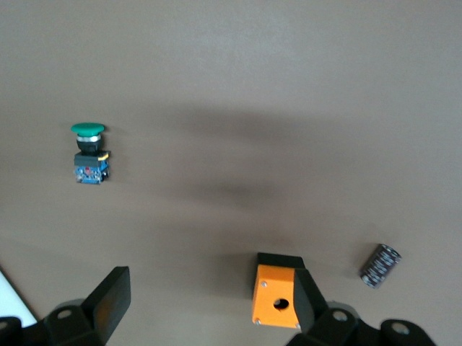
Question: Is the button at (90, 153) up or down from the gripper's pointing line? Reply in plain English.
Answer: To aim directly at the button at (90, 153), the end effector must shift, in its own frame, up.

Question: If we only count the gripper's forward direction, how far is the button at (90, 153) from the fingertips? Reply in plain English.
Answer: The axial distance from the jaws to the button at (90, 153) is 214 millimetres.

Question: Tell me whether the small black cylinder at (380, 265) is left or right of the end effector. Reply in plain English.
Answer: Measured against the claw, the small black cylinder at (380, 265) lies right.

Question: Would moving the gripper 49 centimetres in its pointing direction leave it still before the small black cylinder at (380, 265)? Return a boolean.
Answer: False

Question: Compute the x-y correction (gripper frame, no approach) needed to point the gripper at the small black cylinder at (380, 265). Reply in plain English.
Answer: The sideways and vertical offset from the gripper's axis to the small black cylinder at (380, 265) is 229 millimetres right and 103 millimetres down.

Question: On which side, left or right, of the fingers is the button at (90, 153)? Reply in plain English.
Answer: To center on the button at (90, 153), the arm must translate left.

